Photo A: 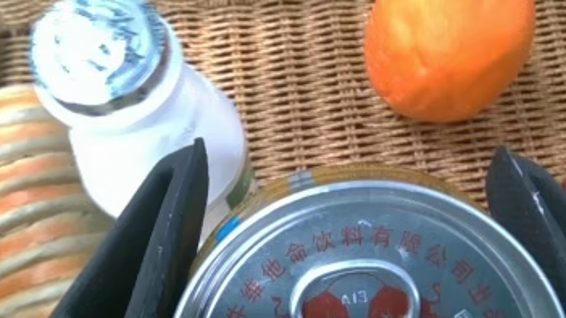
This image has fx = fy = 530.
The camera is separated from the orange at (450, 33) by 0.206 m.
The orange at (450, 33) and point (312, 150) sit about 0.091 m from each other.
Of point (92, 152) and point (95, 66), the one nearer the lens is point (95, 66).
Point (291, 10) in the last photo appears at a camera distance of 0.301 m.
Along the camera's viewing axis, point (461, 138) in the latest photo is 0.263 m out.
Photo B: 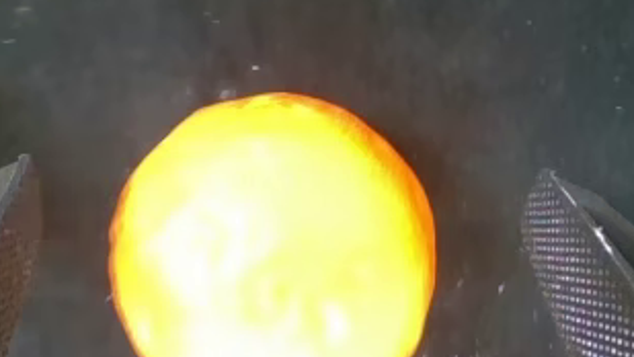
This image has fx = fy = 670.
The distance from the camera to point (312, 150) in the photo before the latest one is 0.266 m.
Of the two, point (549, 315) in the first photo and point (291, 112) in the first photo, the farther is point (291, 112) in the first photo.
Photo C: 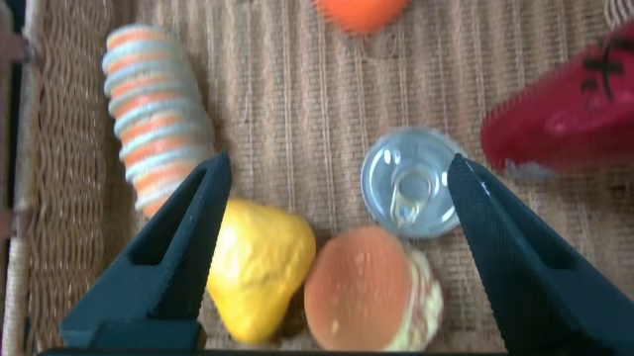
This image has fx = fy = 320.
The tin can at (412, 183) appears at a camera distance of 0.193 m.
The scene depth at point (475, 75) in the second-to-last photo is 0.179 m.
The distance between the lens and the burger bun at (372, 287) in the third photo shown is 0.168 m.
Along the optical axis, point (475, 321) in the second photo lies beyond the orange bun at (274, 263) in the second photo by 0.075 m.
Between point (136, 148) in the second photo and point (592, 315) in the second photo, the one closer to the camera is point (592, 315) in the second photo.
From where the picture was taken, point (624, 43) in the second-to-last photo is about 0.179 m away.
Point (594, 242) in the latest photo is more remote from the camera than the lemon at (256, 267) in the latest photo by 0.049 m.
